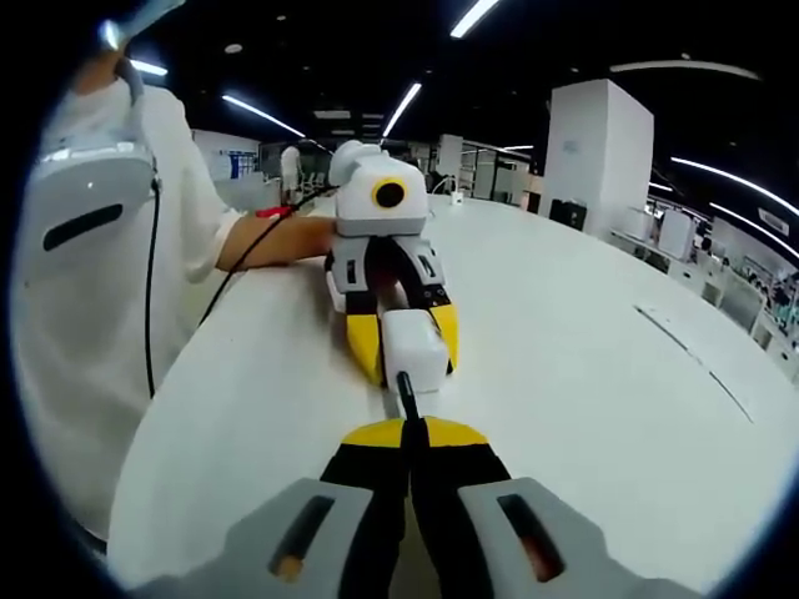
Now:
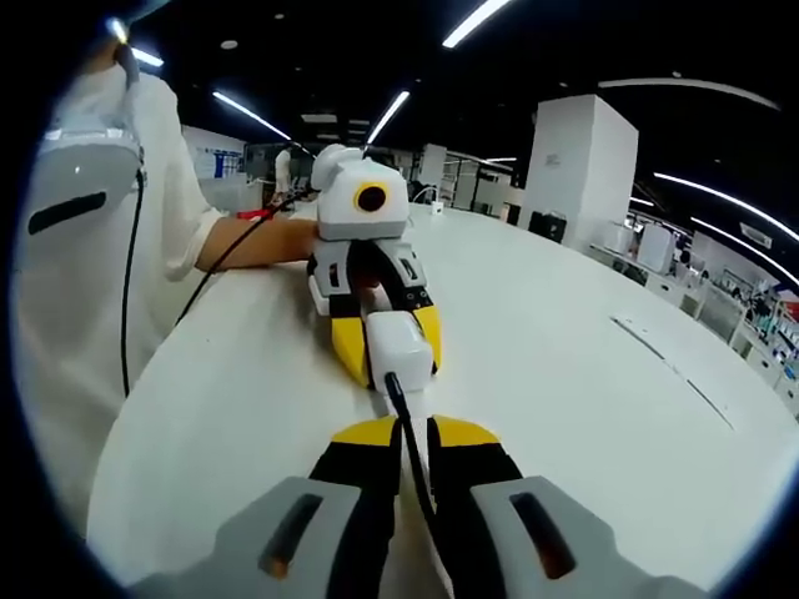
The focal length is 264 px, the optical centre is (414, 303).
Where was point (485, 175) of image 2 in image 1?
[503, 163]
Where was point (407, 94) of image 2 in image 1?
[419, 86]
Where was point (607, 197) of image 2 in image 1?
[626, 183]
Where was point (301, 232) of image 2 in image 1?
[320, 229]
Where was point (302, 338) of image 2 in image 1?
[320, 336]
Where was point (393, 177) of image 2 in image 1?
[411, 173]
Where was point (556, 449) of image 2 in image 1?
[573, 448]
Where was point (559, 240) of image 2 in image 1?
[580, 227]
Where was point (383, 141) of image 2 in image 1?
[399, 134]
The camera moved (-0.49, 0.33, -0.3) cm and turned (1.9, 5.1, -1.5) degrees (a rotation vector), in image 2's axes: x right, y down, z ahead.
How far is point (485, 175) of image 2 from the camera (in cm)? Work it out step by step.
Match in image 1: (503, 163)
Lens distortion: too large to triangulate
Estimated depth ≈ 550.4 cm
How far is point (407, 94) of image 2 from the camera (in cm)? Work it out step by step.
Match in image 1: (419, 86)
Lens distortion: too large to triangulate
Estimated depth ≈ 349.1 cm
